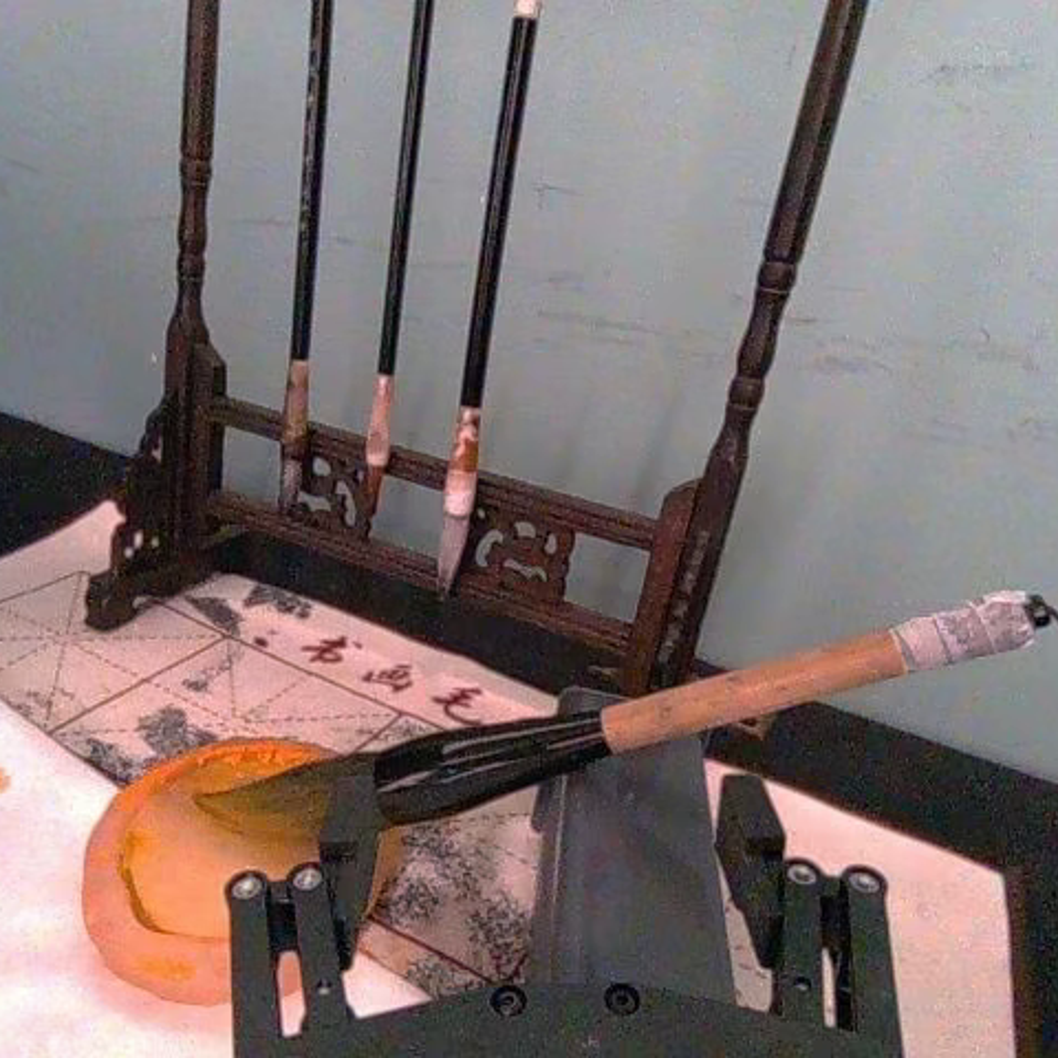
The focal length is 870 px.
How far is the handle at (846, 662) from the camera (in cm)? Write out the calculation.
Actual size ≈ 10.4 cm
Opposite edges: (603, 727), (1027, 615)
Size in the image = √((1027 - 603)² + (727 - 615)²) = 439 px
Depth = focal length × actual size / size in the image = 870 × 10.4 / 439 = 20.6 cm
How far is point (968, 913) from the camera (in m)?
0.307
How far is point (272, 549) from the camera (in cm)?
49.8
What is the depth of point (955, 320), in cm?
36.8
